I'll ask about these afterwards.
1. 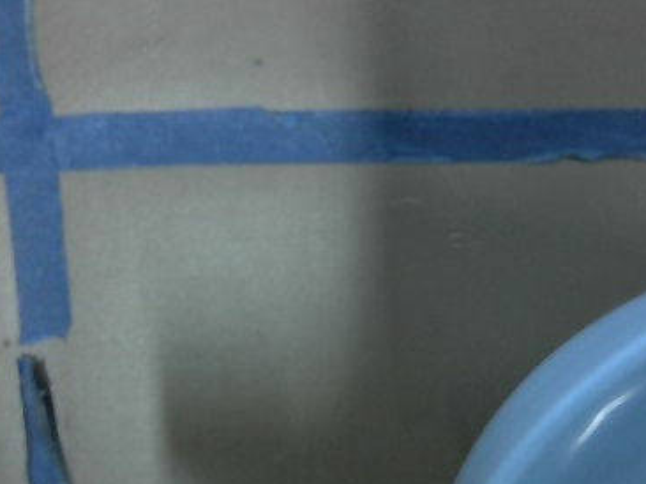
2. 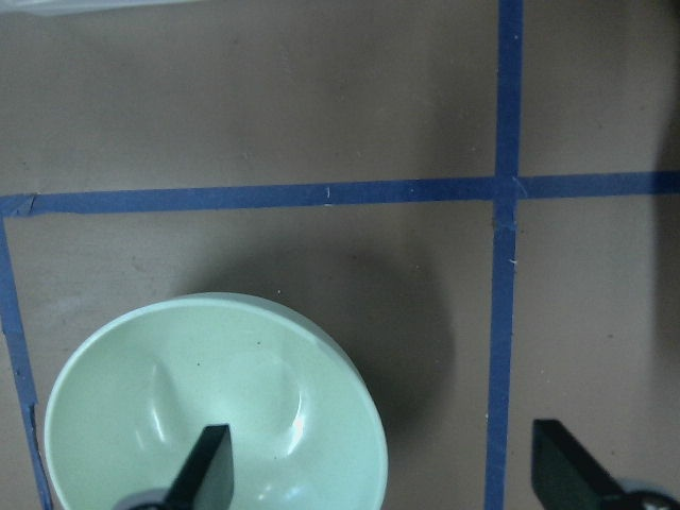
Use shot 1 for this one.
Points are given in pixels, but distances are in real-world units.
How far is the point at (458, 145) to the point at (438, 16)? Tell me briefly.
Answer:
Roughly 0.024 m in a straight line.
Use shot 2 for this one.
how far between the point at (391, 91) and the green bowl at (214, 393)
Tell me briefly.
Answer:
Just about 0.164 m.
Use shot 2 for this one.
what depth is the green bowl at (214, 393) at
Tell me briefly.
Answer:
It's 0.243 m away.
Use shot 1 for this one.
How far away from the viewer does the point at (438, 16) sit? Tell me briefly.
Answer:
That's 0.160 m.
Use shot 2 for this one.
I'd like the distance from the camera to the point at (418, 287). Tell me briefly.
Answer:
Roughly 0.229 m from the viewpoint.
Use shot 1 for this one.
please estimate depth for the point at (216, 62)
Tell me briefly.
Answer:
I'd estimate 0.161 m.
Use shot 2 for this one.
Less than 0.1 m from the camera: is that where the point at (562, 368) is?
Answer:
No
